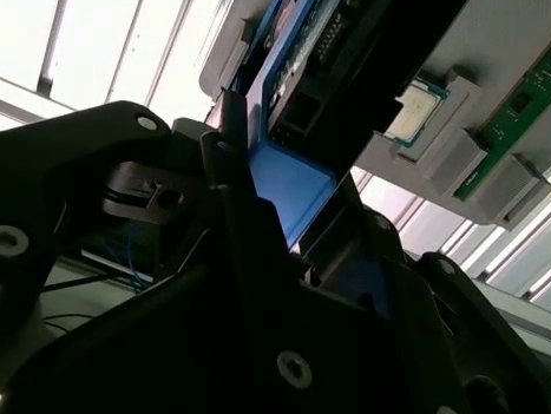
Find the distance between the point at x=287, y=80 and the point at x=334, y=283. Measure in centimeters.
Answer:
roughly 5.0 centimetres
What's the 3D distance the point at x=375, y=181 to the point at x=69, y=205 (centimeters)?
Answer:
roughly 23.1 centimetres
Need to know the nearer one: the point at x=375, y=181 or the point at x=334, y=283.
Answer:
the point at x=334, y=283
Is the point at x=287, y=80 or is the point at x=530, y=32 the farther one from the camera?
Answer:
the point at x=530, y=32
Is the distance from the camera to the point at x=433, y=168 smaller than the distance from the camera to the point at x=69, y=205? (Y/N)
Answer:
N
Give the depth of the point at x=421, y=284 relative to the camera. Measure in centimeters.
Answer:
roughly 9.8 centimetres
what's the real distance the point at x=433, y=168 to the point at x=421, y=284
Measure in centimeters.
Answer:
roughly 19.3 centimetres
